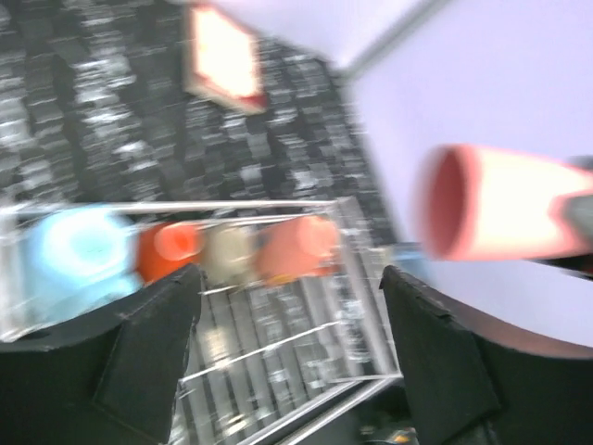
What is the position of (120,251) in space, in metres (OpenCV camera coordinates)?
(-0.134, 0.019, 0.272)

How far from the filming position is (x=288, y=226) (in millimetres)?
436

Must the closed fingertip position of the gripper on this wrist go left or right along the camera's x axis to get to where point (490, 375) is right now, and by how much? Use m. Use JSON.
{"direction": "right", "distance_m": 0.038}

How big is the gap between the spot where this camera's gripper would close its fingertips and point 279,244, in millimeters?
284

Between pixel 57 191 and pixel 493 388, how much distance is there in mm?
460

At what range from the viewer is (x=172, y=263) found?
36.1 centimetres

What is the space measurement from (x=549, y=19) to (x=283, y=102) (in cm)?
52.6

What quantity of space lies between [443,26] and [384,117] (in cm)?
23.7

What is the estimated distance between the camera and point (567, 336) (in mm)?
683

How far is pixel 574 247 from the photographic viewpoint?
22.3cm

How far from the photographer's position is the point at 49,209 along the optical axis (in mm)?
390

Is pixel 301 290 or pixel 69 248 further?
pixel 301 290

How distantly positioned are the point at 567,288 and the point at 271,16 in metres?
0.80

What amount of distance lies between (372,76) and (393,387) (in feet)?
2.47

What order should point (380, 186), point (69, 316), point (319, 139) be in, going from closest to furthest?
point (69, 316) → point (319, 139) → point (380, 186)

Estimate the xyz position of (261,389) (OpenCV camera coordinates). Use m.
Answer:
(-0.048, 0.217, 0.477)

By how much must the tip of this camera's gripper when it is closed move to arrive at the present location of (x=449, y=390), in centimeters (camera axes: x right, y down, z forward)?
(3.8, 1.9, -6.5)

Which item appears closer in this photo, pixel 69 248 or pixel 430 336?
pixel 430 336

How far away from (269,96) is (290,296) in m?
0.40

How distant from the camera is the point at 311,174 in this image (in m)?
0.71

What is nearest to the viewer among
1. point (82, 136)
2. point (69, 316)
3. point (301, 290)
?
point (69, 316)

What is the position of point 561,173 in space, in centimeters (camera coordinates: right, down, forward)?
(16.4, -3.3, 22.3)

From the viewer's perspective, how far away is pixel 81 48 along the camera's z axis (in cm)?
48.6

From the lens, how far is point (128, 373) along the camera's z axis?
8.1cm

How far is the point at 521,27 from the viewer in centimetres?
70.6

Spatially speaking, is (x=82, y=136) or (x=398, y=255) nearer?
(x=82, y=136)

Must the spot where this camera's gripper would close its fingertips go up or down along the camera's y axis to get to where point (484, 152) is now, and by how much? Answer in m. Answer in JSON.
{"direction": "up", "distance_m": 0.065}
